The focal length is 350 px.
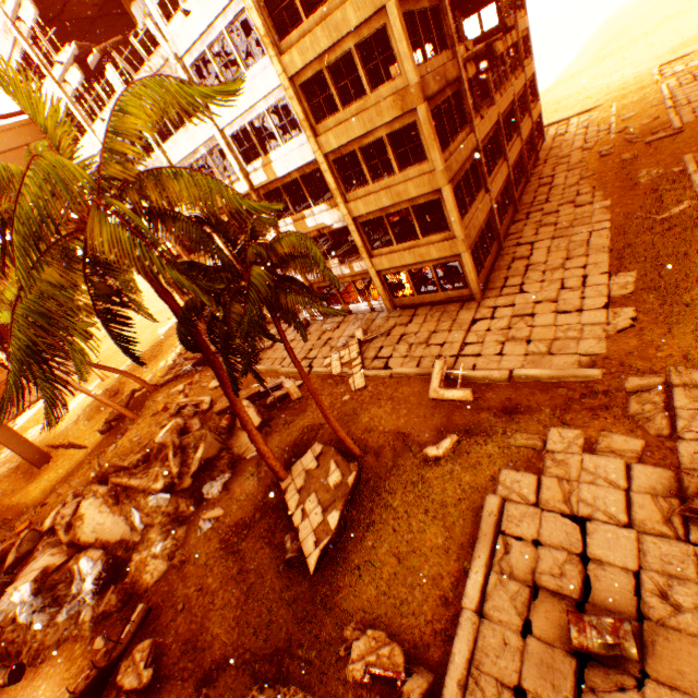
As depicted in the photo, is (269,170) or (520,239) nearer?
(269,170)

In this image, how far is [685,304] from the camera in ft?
35.7

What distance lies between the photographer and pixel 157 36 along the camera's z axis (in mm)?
15477

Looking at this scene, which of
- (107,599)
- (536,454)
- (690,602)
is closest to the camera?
(690,602)

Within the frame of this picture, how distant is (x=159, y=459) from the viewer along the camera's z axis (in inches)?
617

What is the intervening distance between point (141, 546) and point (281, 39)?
2008 centimetres

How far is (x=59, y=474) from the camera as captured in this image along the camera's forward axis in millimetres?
26156

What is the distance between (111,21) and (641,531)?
122 ft

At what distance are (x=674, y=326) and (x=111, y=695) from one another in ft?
63.2

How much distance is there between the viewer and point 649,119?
80.8 ft

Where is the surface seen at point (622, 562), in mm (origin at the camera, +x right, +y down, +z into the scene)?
(5247, 4095, 6703)

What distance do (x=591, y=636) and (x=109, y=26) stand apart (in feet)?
124

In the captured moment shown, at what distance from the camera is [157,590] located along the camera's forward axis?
1182 centimetres

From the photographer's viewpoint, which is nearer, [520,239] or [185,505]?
[185,505]

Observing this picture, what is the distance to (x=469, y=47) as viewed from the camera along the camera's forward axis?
16.7m

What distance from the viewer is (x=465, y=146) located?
15.7 m

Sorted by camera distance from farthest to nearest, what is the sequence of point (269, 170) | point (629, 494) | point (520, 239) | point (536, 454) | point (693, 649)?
point (520, 239), point (269, 170), point (536, 454), point (629, 494), point (693, 649)

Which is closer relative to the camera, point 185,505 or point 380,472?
point 380,472

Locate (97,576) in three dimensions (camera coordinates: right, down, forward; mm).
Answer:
(-8751, 7915, 12148)

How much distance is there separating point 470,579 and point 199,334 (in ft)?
28.9

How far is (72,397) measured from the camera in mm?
35625

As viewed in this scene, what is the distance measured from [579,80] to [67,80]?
70417 millimetres

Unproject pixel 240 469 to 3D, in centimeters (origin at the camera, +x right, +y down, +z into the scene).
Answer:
(-455, 506, 1464)
